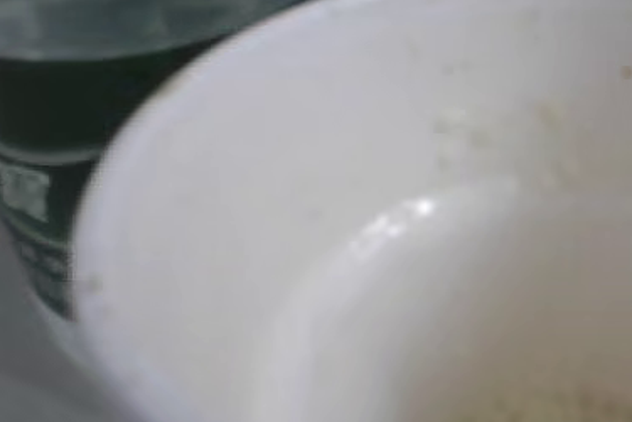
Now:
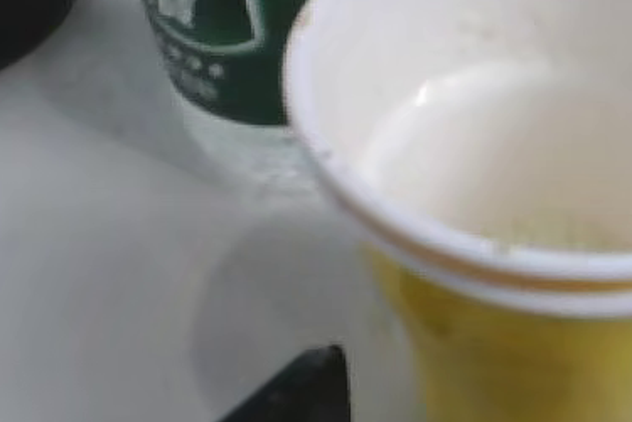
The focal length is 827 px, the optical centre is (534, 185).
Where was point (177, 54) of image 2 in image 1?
[32, 254]
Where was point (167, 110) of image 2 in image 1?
[37, 307]
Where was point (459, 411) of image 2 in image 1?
out of view
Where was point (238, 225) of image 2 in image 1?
out of view
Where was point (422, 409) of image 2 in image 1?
out of view
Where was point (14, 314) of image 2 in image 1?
out of view
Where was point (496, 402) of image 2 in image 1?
out of view
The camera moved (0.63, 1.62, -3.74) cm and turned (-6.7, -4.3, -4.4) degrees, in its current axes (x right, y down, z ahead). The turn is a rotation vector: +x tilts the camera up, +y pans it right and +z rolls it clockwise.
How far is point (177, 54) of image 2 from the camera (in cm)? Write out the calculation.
Match in image 1: (32, 254)
Lens distortion: small
Corrected for the turn = (32, 254) rotated by (6.7, 4.3, 4.4) degrees = (113, 122)
Disparity in y = 122 − 54 = 68 px
Pixels from centre = 122 − 185 = -63 px
Depth = (focal length × move down − pixels from centre × move ahead) ÷ disparity = (827 × 1.62 − (-63) × (-3.74)) ÷ 68 = (1339.74 − 235.62) ÷ 68 = 1104.12 ÷ 68 = 16.2 cm
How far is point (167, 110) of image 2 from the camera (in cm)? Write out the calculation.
Match in image 1: (37, 307)
Lens distortion: small
Corrected for the turn = (37, 307) rotated by (6.7, 4.3, 4.4) degrees = (117, 172)
Disparity in y = 172 − 110 = 62 px
Pixels from centre = 172 − 185 = -13 px
Depth = (focal length × move down − pixels from centre × move ahead) ÷ disparity = (827 × 1.62 − (-13) × (-3.74)) ÷ 62 = (1339.74 − 48.62) ÷ 62 = 1291.12 ÷ 62 = 20.8 cm
